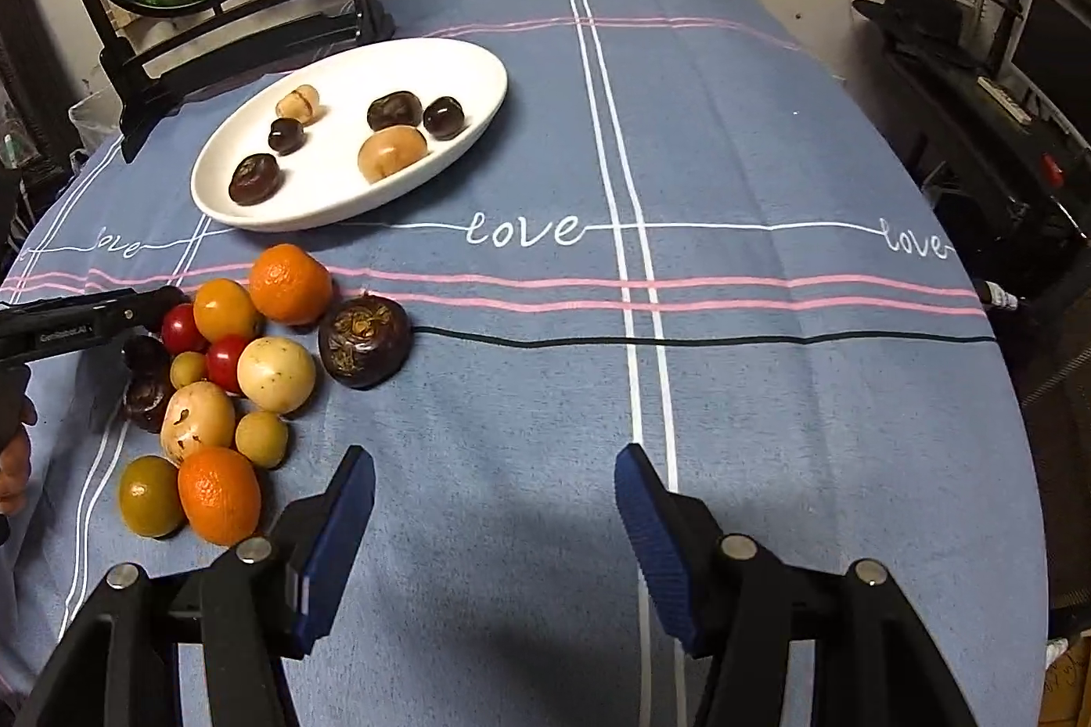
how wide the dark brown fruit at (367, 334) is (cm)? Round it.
4 cm
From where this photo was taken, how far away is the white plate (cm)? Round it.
31 cm
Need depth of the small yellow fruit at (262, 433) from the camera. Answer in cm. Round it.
20 cm
